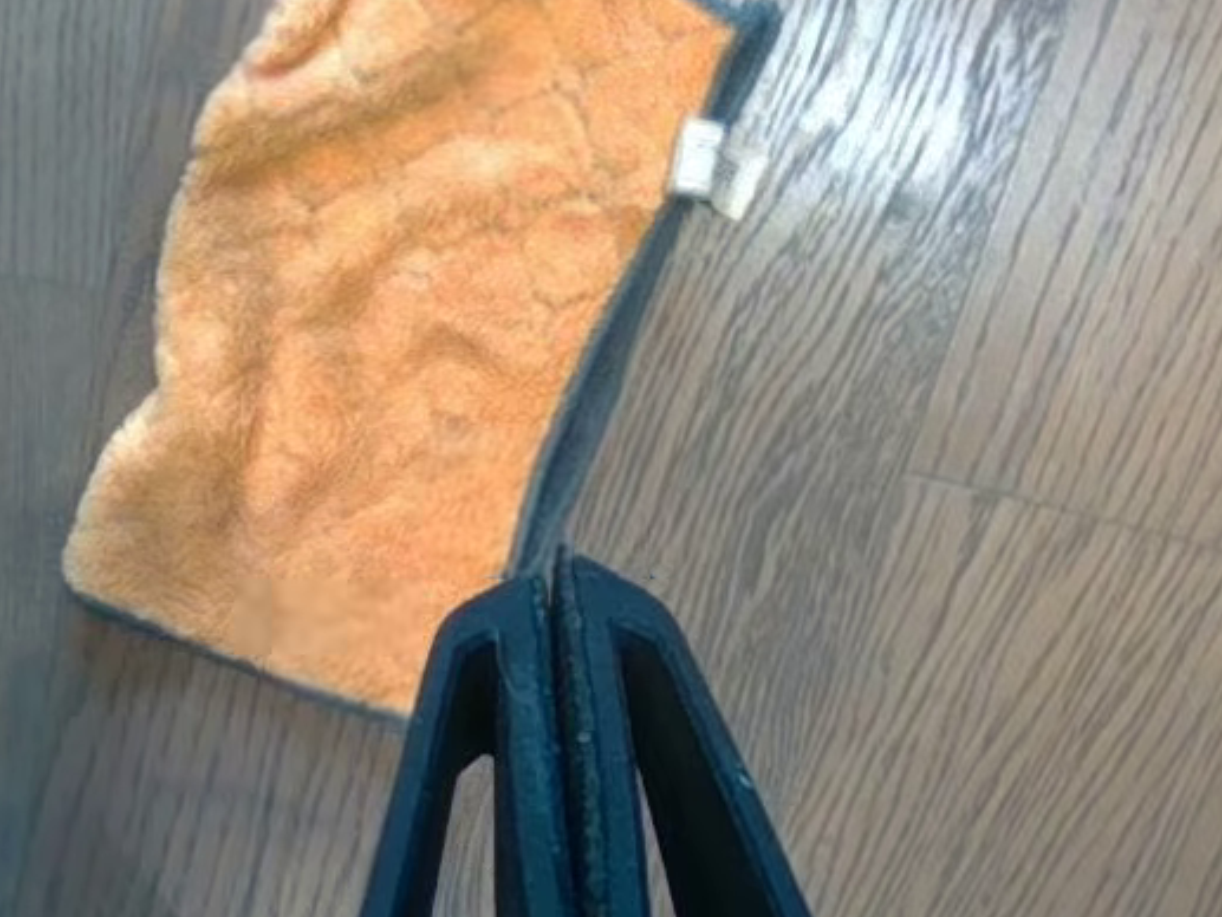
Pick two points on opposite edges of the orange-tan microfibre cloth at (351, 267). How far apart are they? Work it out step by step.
Actual size ≈ 14.1 cm
Endpoints: (177, 193), (617, 380)
Apparent size = √((617 − 177)² + (380 − 193)²) = 478 px
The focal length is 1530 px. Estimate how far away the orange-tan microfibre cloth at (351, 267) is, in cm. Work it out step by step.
Distance = focal length × actual size / apparent size = 1530 × 14.1 / 478 = 45.1 cm
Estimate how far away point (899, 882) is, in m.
0.525
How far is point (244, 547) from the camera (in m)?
0.481
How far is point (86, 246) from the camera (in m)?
0.457
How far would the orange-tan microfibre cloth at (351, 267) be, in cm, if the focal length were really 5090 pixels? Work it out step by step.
Distance = focal length × actual size / apparent size = 5090 × 14.1 / 478 = 150.1 cm
